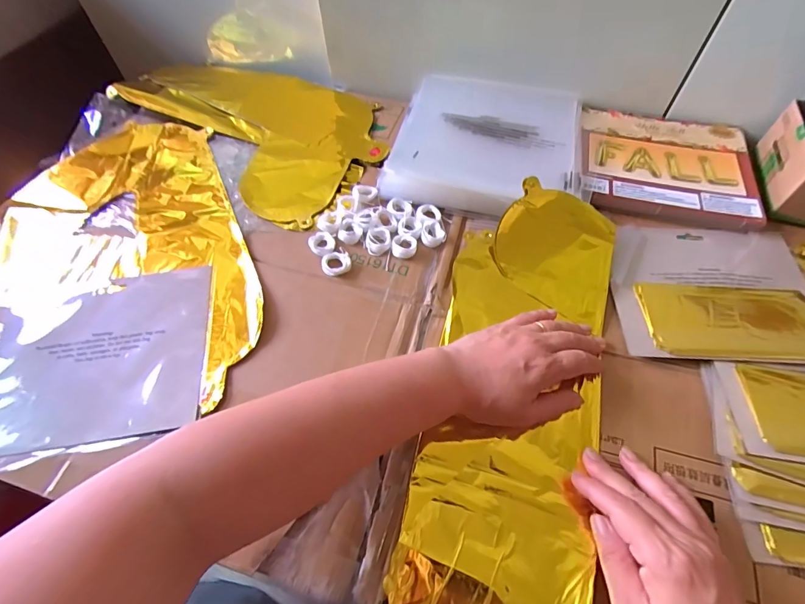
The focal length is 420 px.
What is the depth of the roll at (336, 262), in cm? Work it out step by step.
Opposite edges: (322, 270), (350, 258)
Actual size: about 3.2 cm
Size in pixels = sqrt((350 - 322)^2 + (270 - 258)^2) = 30 px
Distance from the camera = focal length * actual size / size in pixels = 420 * 3.2 / 30 = 44.8 cm
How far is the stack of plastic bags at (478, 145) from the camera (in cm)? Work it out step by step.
Opposite edges: (393, 144), (576, 172)
Actual size: about 23.3 cm
Size in pixels = sqrt((576 - 393)^2 + (172 - 144)^2) = 185 px
Distance from the camera = focal length * actual size / size in pixels = 420 * 23.3 / 185 = 52.9 cm
